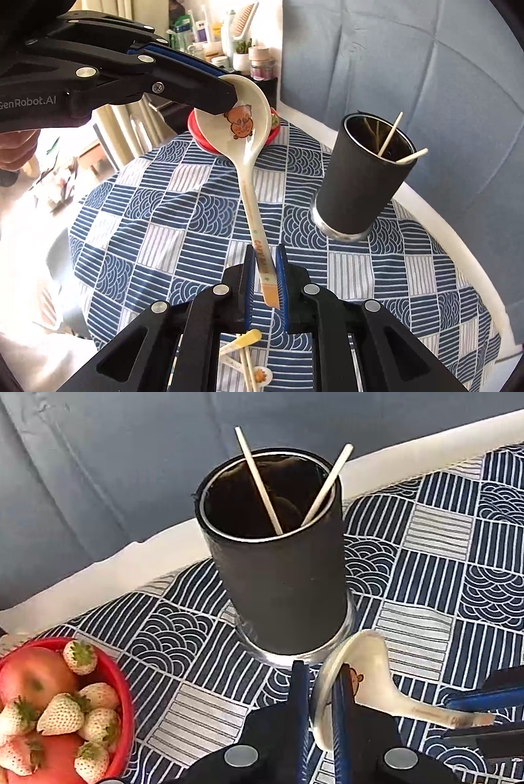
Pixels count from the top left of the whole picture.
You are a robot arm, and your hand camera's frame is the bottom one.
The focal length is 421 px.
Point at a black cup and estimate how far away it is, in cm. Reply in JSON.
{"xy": [278, 564], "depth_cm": 27.6}
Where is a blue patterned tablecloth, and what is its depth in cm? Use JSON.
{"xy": [489, 551], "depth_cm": 44.0}
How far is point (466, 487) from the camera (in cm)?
50.5
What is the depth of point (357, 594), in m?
0.423
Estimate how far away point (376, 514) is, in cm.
48.3
